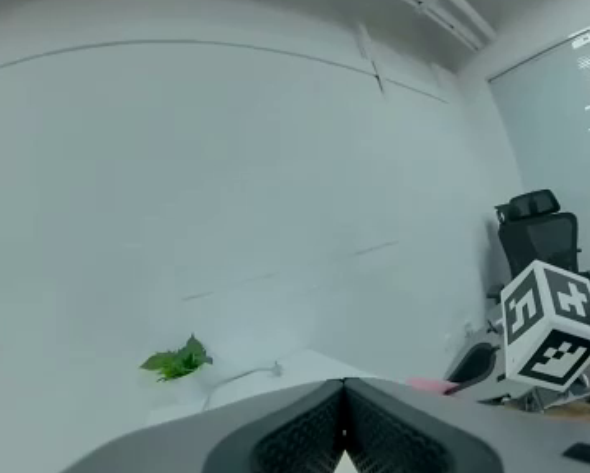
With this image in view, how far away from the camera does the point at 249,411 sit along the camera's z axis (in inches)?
2.98

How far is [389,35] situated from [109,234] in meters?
2.413

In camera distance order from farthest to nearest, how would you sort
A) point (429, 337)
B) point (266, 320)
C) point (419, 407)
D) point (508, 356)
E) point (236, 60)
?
point (429, 337) > point (236, 60) > point (266, 320) > point (508, 356) > point (419, 407)

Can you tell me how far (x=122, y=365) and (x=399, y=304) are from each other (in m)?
1.189

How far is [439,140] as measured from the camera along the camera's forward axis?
1667mm

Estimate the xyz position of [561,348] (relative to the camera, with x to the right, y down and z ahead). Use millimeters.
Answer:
(193, 79, 108)

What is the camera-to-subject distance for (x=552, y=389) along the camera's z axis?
4.58 inches

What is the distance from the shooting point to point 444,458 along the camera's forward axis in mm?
44

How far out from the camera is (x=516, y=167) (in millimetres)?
1854

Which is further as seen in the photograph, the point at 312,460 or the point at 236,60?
the point at 236,60

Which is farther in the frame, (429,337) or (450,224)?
(450,224)

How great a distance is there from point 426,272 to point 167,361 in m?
1.320

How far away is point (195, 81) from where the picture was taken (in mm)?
952

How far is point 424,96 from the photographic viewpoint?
172.6cm

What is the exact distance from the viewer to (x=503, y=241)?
58.01 inches

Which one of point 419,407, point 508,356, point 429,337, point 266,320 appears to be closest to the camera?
point 419,407

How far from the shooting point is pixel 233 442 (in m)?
0.059

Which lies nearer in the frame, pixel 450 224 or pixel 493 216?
pixel 450 224

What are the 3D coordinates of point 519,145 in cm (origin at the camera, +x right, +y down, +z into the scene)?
(212.6, -96.4, 179.0)

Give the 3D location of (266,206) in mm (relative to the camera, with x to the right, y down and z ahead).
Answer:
(-111, -114, 966)

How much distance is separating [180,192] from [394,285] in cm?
103.1

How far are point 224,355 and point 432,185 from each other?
1.549m

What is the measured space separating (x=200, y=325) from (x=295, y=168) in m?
0.711
